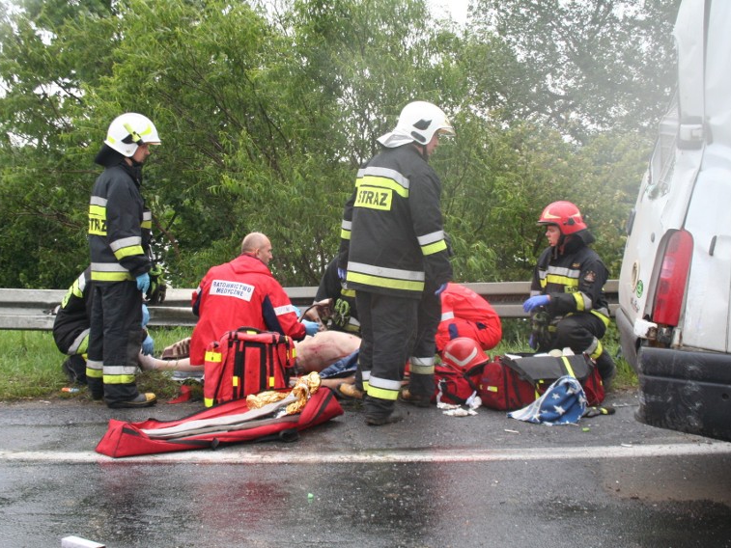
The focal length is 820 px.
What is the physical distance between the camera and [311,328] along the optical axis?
6393 millimetres

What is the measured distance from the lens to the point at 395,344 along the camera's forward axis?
205 inches

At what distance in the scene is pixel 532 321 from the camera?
6272 millimetres

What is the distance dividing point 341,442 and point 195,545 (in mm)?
1557

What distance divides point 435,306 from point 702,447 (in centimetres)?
195

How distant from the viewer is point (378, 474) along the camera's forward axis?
412 cm

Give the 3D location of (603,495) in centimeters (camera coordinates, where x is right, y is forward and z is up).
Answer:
(110, 378, -102)

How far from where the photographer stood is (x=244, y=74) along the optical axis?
893cm

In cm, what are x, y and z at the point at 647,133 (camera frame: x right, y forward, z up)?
(338, 981, 168)

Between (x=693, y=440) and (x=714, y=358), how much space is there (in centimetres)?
150

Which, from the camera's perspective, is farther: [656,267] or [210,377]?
[210,377]

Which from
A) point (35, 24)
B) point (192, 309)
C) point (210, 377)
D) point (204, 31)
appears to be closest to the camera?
point (210, 377)

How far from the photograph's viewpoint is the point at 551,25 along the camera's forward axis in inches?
898

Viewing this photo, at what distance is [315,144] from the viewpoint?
336 inches

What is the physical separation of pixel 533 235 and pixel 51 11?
9710 millimetres

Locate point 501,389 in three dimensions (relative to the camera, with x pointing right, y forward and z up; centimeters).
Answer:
(90, 541, -76)

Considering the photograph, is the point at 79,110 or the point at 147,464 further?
the point at 79,110

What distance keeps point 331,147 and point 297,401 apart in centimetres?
412

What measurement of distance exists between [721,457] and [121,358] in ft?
12.6

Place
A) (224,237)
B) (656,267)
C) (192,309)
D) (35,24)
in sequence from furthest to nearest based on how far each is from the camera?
(35,24), (224,237), (192,309), (656,267)

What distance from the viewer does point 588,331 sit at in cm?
606

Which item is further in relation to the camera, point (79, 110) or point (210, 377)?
point (79, 110)

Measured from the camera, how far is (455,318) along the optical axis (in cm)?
643
